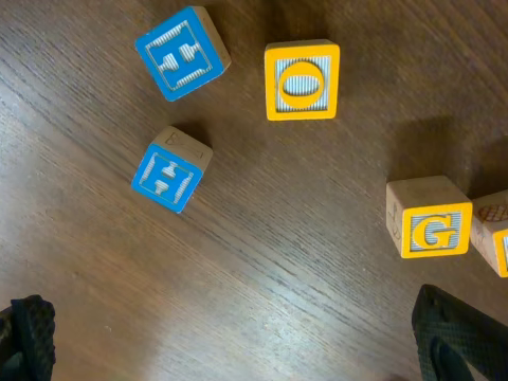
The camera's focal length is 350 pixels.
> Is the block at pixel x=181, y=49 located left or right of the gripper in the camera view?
left
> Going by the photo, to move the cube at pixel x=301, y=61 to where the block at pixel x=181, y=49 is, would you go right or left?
left
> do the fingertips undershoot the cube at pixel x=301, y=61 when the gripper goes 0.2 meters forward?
Nope
